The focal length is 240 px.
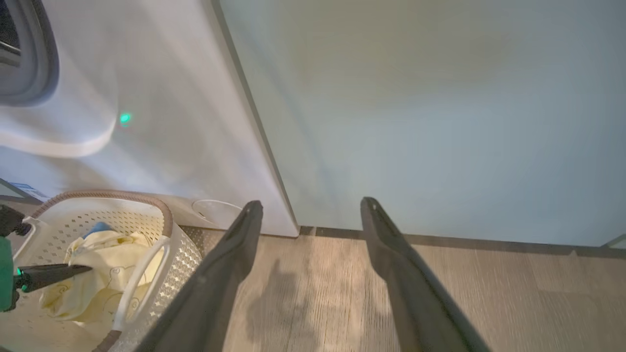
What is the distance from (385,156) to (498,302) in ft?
1.089

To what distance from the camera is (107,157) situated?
29.2 centimetres

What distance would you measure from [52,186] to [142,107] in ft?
1.252

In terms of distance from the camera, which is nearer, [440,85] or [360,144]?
[440,85]

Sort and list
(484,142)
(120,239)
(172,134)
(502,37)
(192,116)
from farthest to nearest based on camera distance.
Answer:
(120,239), (172,134), (192,116), (484,142), (502,37)

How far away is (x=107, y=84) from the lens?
8.57 inches

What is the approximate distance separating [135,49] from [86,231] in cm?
45.7

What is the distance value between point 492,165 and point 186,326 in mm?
250

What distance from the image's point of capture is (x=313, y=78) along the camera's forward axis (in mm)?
166

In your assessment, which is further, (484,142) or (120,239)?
(120,239)

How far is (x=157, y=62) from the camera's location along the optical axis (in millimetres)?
172

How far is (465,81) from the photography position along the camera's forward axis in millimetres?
152

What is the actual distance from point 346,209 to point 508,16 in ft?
0.775

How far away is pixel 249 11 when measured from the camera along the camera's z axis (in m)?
0.136

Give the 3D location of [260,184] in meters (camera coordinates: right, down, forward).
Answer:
(-0.065, 0.008, 0.291)

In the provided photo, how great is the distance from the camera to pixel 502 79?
147 millimetres

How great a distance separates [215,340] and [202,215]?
37.6 centimetres

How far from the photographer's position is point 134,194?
362 mm

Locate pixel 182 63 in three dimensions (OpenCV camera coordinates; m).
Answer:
(-0.096, -0.084, 0.170)

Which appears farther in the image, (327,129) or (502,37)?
(327,129)

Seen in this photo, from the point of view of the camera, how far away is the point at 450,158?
0.689ft

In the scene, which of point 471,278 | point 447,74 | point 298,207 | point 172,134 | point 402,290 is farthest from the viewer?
point 471,278

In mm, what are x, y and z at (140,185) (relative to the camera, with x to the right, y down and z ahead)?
(-255, 11, 343)
